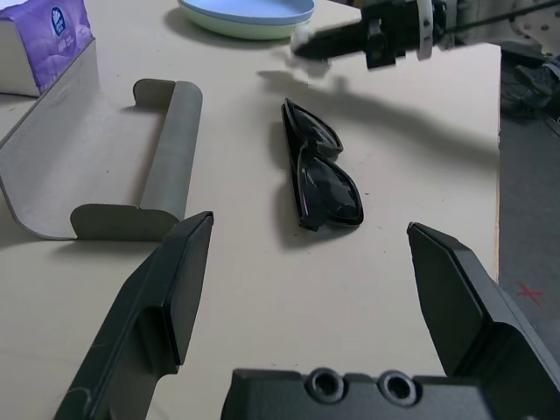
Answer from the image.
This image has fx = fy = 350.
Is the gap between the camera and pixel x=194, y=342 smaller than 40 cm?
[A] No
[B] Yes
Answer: [B] Yes
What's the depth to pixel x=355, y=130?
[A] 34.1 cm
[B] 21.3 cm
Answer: [A] 34.1 cm
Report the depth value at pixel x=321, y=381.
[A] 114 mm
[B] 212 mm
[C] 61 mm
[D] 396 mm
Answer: [C] 61 mm
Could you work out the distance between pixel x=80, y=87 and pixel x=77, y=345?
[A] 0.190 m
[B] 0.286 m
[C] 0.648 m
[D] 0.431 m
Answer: [A] 0.190 m
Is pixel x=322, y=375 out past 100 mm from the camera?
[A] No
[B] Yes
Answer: [A] No
